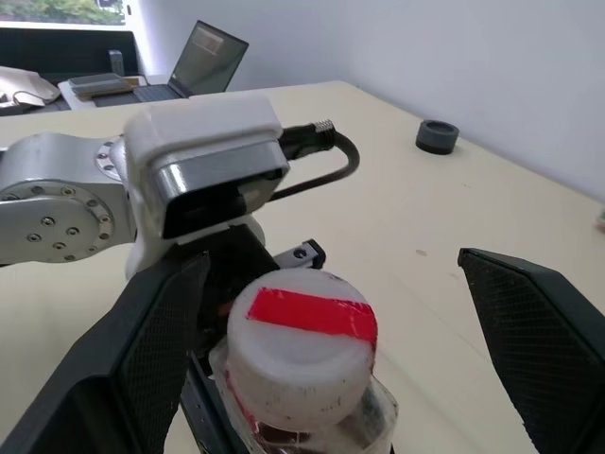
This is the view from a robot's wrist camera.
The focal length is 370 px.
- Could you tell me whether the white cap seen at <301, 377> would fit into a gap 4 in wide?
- yes
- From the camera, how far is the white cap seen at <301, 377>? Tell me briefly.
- In this image, the depth of the white cap seen at <301, 377> is roughly 8.6 cm.
